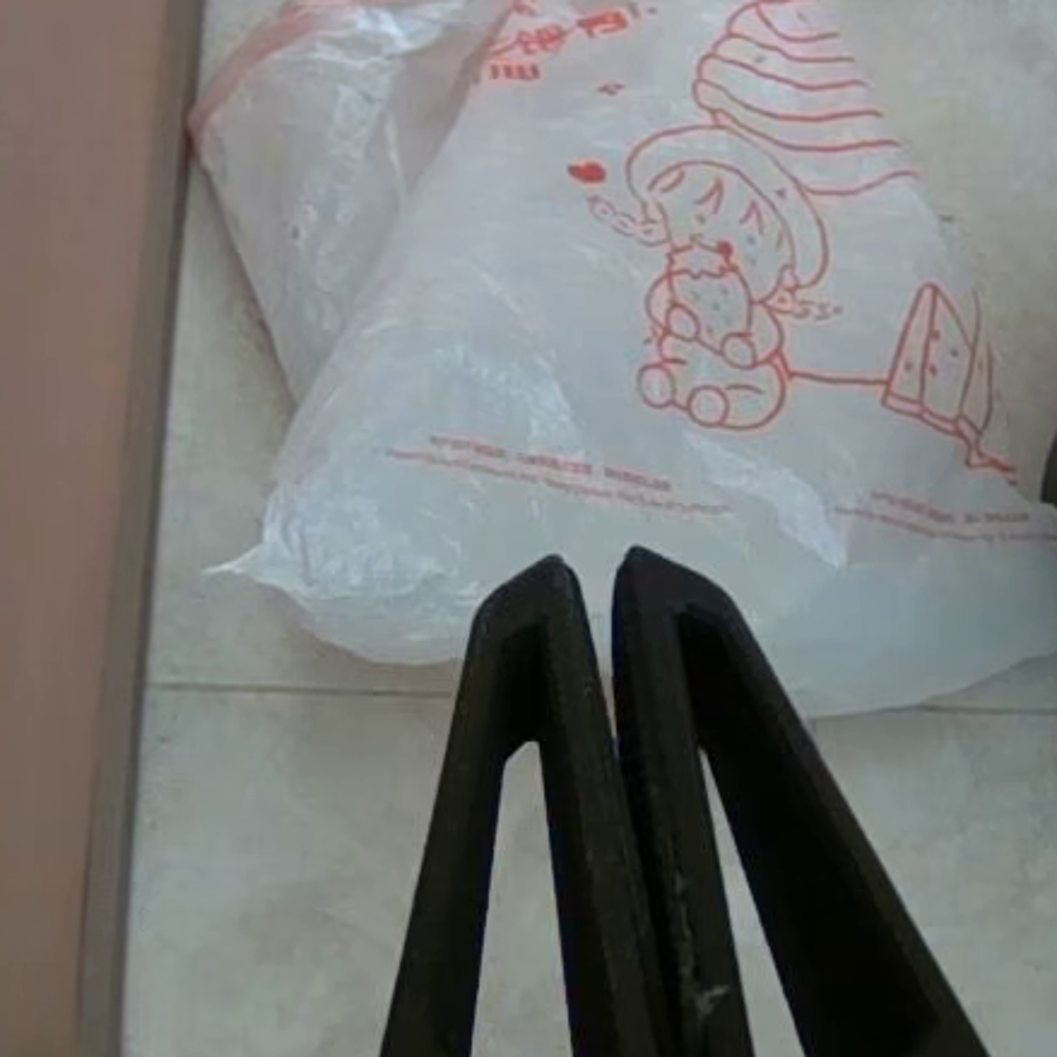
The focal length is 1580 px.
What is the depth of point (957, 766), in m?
0.71
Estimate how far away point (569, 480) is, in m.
0.58
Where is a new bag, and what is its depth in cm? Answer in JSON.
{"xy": [617, 391], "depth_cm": 60.6}
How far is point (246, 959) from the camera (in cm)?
66.9
